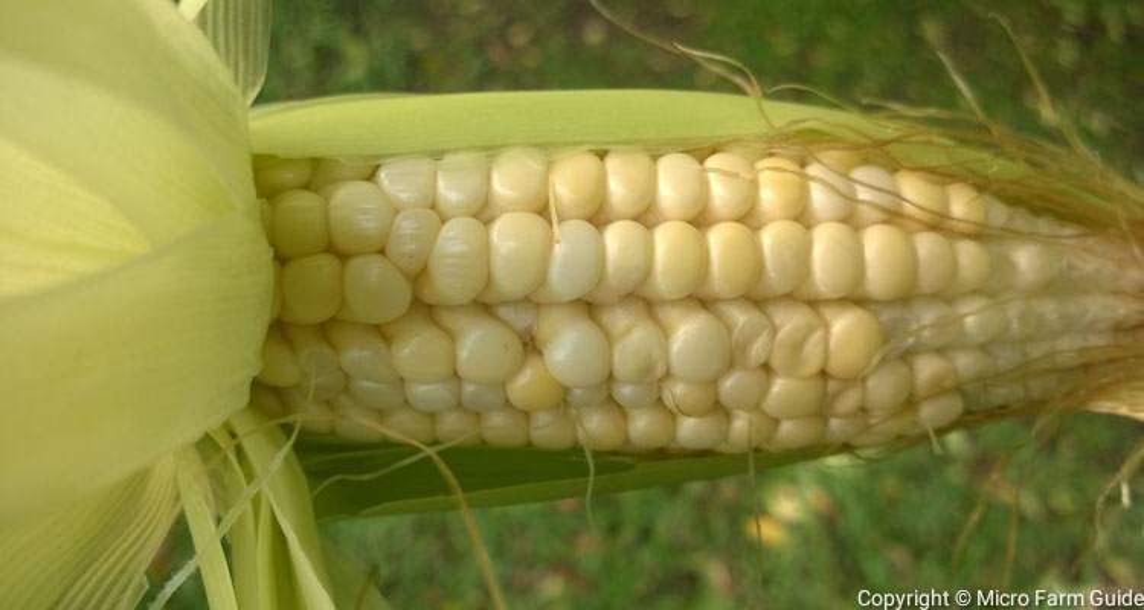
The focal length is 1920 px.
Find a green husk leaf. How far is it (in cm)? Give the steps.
Pixel: (574, 127)
Edges: (250, 121), (1013, 170)
Apparent size = sqrt((1013 - 250)^2 + (170 - 121)^2) = 765 px
Physical size: about 11.6 cm
Distance from the camera = focal length * physical size / apparent size = 1920 * 11.6 / 765 = 29.1 cm
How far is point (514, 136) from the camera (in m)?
0.288
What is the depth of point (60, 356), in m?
0.231
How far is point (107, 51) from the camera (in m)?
0.244
